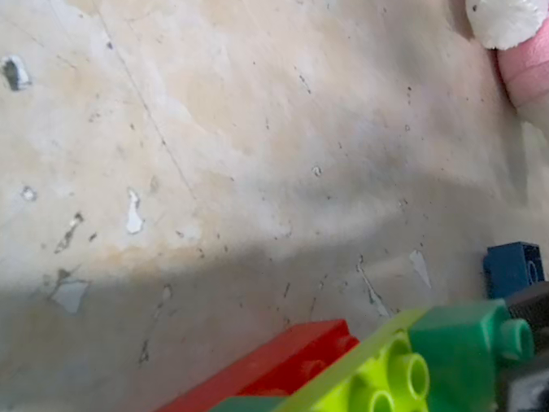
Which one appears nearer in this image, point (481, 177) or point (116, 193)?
point (116, 193)

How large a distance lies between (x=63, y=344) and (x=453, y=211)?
194 mm

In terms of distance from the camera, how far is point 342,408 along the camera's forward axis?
3.92 inches

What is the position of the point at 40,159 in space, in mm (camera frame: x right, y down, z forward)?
(-48, -9, 119)

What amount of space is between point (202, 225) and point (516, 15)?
0.841ft

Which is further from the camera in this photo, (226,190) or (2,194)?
(226,190)

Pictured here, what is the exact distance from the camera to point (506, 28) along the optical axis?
315mm

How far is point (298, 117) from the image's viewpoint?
183 mm

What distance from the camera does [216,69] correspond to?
0.160m

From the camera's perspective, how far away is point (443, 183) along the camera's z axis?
0.831ft

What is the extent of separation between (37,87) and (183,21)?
0.158ft

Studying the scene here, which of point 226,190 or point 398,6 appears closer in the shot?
point 226,190

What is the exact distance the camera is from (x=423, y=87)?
258 millimetres

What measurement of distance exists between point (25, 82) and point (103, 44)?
0.022 meters

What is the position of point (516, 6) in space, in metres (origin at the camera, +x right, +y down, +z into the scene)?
(0.143, -0.110, 0.309)

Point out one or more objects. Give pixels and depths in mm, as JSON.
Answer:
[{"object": "blue brick", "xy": [511, 260], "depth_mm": 263}]

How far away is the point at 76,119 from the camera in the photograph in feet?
0.413

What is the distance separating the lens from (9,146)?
115 millimetres
